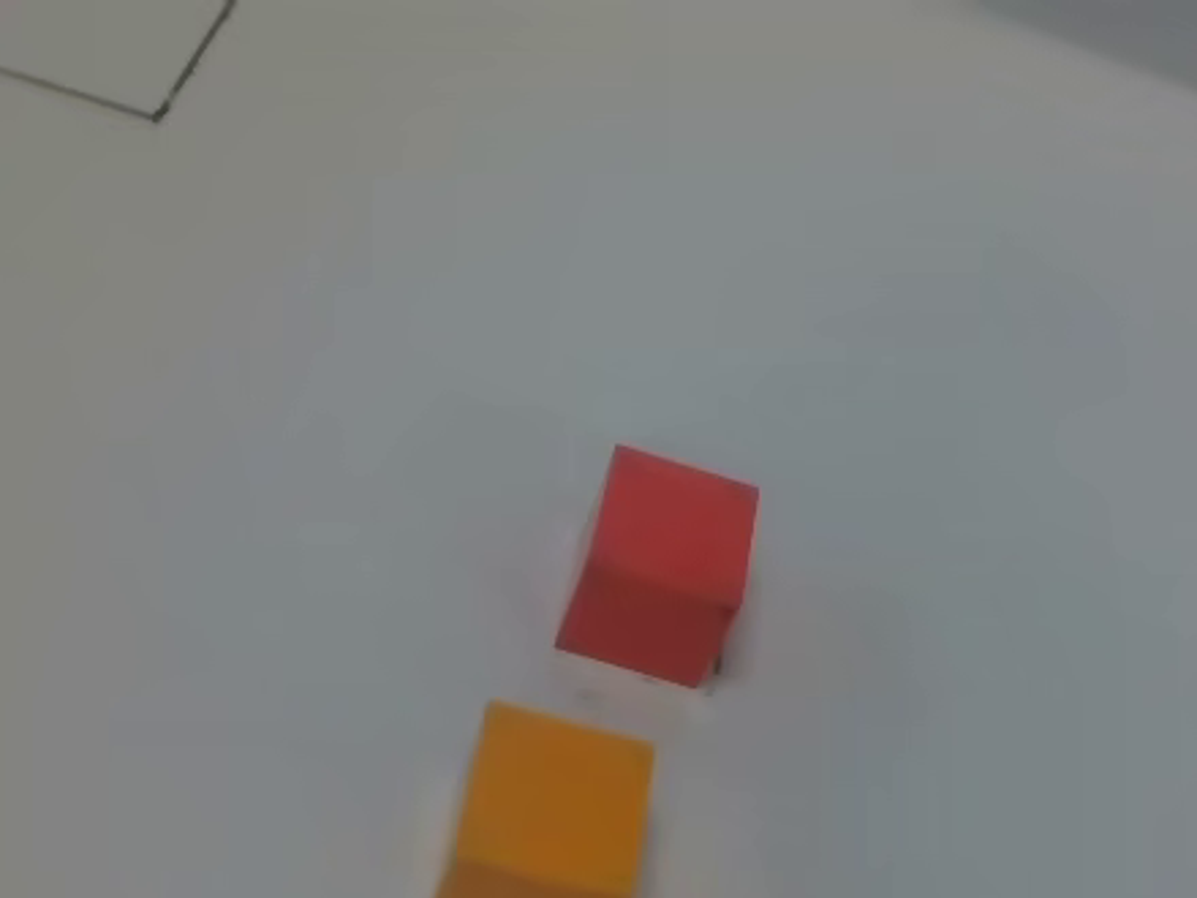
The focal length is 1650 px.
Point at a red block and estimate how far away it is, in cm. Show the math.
Position in the image: (659, 597)
Opposite edges: (634, 671), (694, 470)
Size in the image = √((694 − 634)² + (671 − 470)²) = 210 px
Actual size ≈ 5.4 cm
Depth = focal length × actual size ÷ size in the image = 1650 × 5.4 ÷ 210 = 42.4 cm
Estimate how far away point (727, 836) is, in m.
0.412
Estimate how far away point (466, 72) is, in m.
0.560
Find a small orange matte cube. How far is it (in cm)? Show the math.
Position in the image: (556, 809)
Opposite edges: (460, 813), (638, 862)
Size in the image = √((638 − 460)² + (862 − 813)²) = 185 px
Actual size ≈ 3.9 cm
Depth = focal length × actual size ÷ size in the image = 1650 × 3.9 ÷ 185 = 34.8 cm
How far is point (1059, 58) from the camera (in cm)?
66.8
